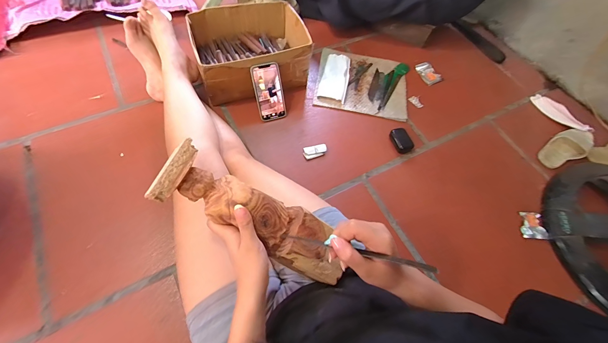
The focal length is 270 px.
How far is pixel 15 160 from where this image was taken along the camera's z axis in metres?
0.727

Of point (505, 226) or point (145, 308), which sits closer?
point (145, 308)

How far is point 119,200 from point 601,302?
123.9cm

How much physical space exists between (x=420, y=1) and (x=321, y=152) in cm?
61.3

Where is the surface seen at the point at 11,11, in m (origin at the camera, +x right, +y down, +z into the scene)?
(-1.030, -0.563, 0.946)

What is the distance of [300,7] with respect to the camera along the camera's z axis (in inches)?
41.59

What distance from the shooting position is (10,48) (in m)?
0.864

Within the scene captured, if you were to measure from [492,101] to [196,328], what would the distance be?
143.8 cm

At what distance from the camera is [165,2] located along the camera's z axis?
1.028 metres

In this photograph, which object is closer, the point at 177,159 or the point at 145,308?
the point at 177,159

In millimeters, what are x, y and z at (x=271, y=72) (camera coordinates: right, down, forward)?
(-93, -279, 762)

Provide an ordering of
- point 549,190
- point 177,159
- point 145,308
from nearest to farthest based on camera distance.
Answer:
point 177,159 → point 145,308 → point 549,190

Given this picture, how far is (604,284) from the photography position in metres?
0.683

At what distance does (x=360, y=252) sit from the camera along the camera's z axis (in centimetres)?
32.4

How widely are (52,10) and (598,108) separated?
2181 millimetres

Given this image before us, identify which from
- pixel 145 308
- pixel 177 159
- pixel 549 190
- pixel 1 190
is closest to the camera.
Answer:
pixel 177 159

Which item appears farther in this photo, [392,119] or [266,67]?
[392,119]

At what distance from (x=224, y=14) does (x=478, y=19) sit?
1.095 meters

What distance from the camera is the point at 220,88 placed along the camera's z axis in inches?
30.55

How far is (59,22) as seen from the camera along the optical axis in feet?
2.993

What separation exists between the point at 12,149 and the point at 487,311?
1161 millimetres

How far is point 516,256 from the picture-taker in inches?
28.64

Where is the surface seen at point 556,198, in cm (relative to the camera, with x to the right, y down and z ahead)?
(75.0, 8.0, 79.6)
